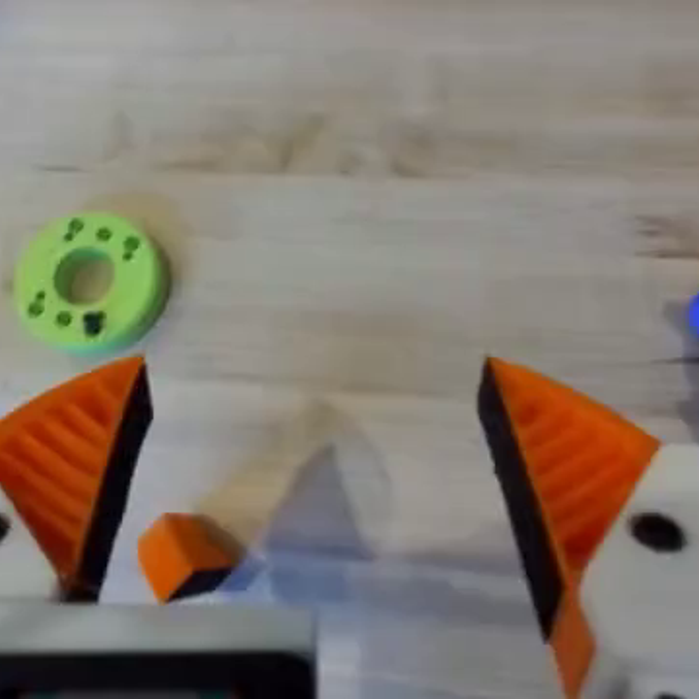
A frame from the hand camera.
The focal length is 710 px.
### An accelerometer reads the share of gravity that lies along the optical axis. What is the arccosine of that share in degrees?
17°

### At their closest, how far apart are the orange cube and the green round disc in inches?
3.9 inches

